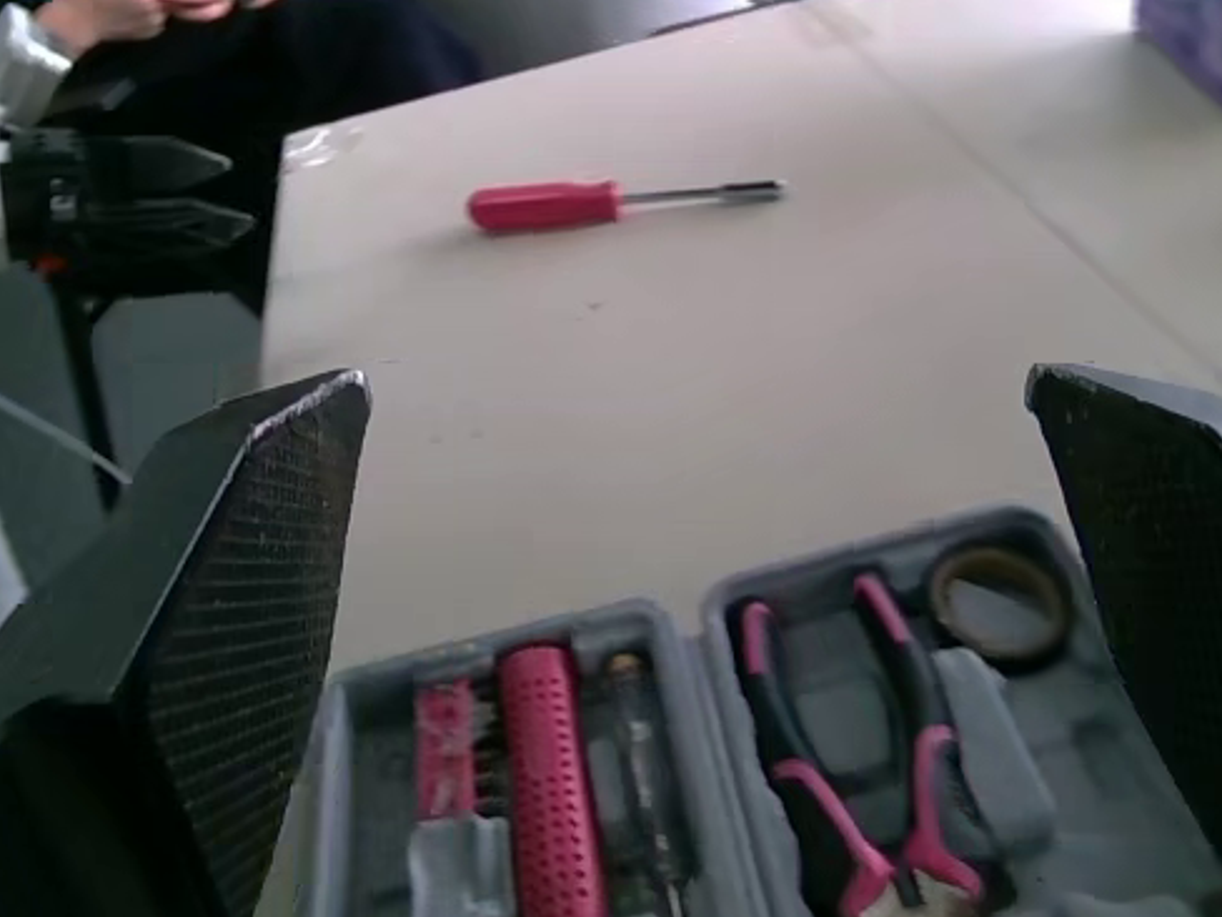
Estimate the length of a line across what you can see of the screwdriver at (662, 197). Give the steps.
True size ≈ 17.3 cm
Edge pixels: (469, 211), (781, 190)
Apparent size = √((781 - 469)² + (211 - 190)²) = 313 px
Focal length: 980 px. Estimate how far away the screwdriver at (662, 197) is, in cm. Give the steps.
Depth = focal length · true size / apparent size = 980 · 17.3 / 313 = 54.2 cm
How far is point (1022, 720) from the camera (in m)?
0.282
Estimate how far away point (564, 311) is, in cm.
48.9
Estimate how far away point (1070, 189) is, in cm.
48.3
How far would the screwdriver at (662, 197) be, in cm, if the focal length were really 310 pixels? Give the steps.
Depth = focal length · true size / apparent size = 310 · 17.3 / 313 = 17.1 cm
